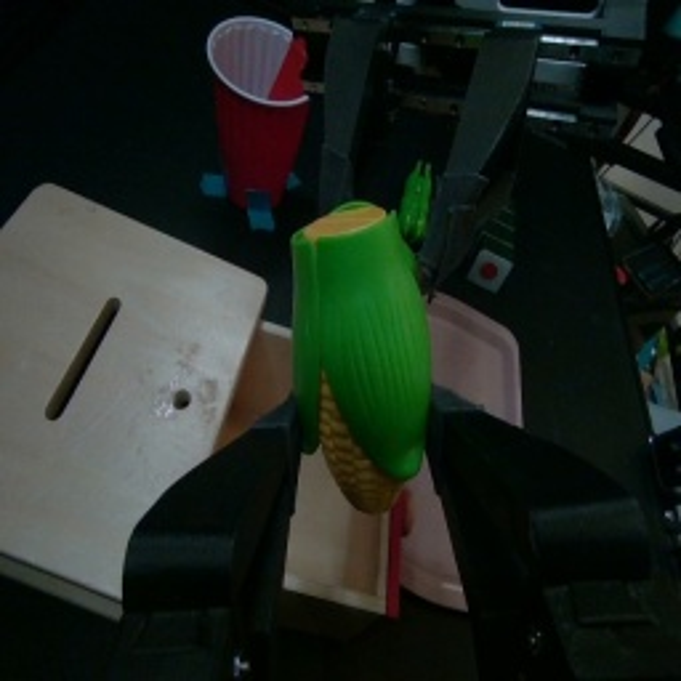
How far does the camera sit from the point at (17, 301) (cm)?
22.3 cm

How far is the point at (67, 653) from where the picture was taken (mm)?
229 mm

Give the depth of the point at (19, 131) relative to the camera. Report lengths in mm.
384 mm

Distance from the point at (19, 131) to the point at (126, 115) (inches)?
3.6 in

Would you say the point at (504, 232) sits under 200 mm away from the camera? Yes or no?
no

